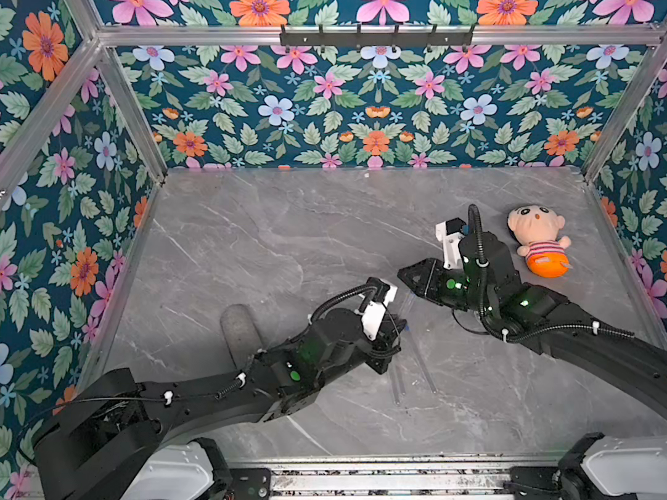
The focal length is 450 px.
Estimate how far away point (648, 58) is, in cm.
99.3
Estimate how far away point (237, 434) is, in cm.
81.7
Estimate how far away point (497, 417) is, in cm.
83.4
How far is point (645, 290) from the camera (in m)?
1.05
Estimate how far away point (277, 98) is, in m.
1.09
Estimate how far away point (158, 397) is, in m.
0.47
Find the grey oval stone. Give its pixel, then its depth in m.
(240, 330), 0.910 m
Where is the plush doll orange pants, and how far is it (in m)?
(545, 264), 0.975 m
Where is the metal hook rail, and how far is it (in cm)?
(288, 40), 93.7 cm
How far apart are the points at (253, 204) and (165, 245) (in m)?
0.23
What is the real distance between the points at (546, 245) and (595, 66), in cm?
42.5
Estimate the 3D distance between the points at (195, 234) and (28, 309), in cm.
37.8
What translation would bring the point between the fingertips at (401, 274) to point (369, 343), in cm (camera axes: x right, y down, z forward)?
-6.3, 9.2, -11.8
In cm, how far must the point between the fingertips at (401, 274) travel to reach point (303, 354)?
25.6
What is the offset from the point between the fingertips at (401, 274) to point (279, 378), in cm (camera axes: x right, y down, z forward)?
-18.6, 10.9, -21.8
